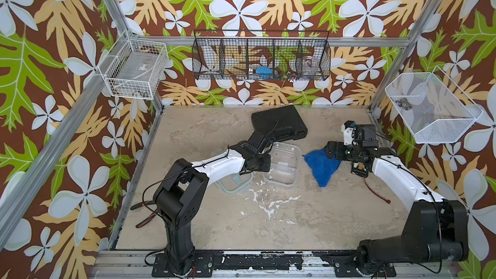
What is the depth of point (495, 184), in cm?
61.2
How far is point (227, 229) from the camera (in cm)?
83.5
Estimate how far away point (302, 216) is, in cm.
86.3
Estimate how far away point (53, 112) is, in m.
0.600
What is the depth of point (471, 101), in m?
0.682
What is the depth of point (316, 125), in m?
1.150
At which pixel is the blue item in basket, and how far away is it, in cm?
(265, 73), 95.8 cm
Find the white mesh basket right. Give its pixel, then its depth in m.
(434, 109), 0.829 m
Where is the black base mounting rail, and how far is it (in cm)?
(198, 263), 75.6 cm
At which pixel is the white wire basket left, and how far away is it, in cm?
(135, 68), 86.6 cm
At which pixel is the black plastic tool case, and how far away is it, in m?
(285, 123), 1.090 m
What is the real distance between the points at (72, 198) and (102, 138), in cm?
22.0
